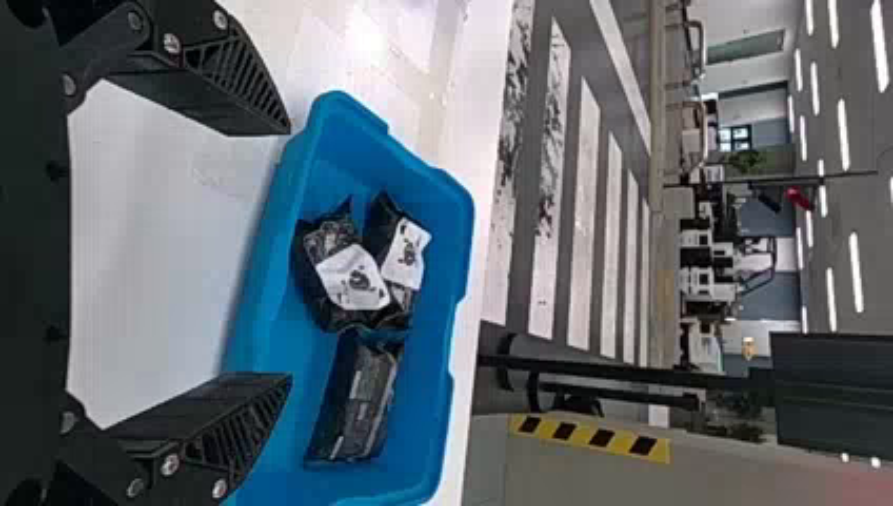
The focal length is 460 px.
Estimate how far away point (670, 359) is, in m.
6.913
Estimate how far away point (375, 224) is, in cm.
46.5
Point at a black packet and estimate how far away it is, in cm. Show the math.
Location: (352, 422)
Edges: (341, 461), (375, 343)
Span in pixels = √((375 − 341)² + (461 − 343)²) = 123 px
Real span ≈ 10.8 cm
Distance from the camera = focal length × real span / span in pixels = 460 × 10.8 / 123 = 40.4 cm
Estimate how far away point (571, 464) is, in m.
2.242
